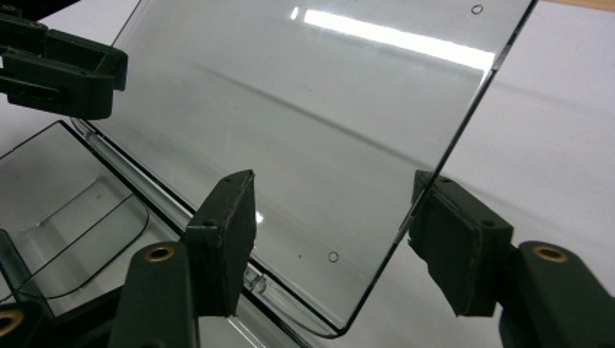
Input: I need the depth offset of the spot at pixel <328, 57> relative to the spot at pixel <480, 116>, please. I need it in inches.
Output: The additional distance from the camera to the spot at pixel <328, 57>, beyond the spot at pixel <480, 116>, is 2.3 inches.
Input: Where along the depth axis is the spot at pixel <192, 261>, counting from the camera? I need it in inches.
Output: The distance from the camera to the spot at pixel <192, 261> is 2.5 inches.
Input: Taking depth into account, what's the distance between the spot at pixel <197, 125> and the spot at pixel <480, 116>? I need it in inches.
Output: From the spot at pixel <197, 125> to the spot at pixel <480, 116> it is 7.0 inches.
